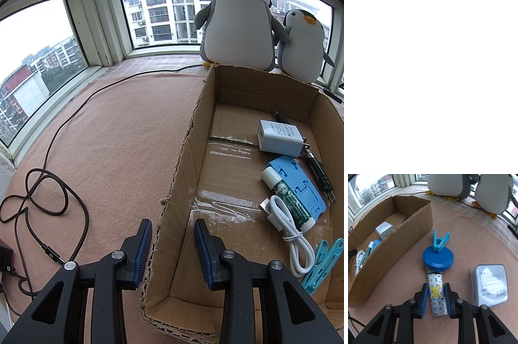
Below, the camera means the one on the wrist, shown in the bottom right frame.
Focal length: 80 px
What is the distance between the camera and the white patterned lighter at <436, 299>, in mm? Reply in plain English.
Approximately 106 mm.

Do you think the light-blue clip at <441, 240> or the wrapped grey box at <489, 284> is closer to the camera? Reply in plain English.
The wrapped grey box, by the look of it.

I want to know how far point <500, 302> is from the camera. Measure in mm. Reply in plain English.
81 mm.

Taking 63 mm as the threshold, is point <394, 271> beyond it from the camera?
Yes.

Report the depth value at the blue round disc at <438, 259>. Measure in mm. Reply in plain English.
Maybe 122 mm.

depth from camera for point <470, 290>
Measure in mm. Reply in plain English.
The depth is 117 mm.

Camera-to-point <438, 209> range, in mm? Reply in plain English.
Close to 204 mm.

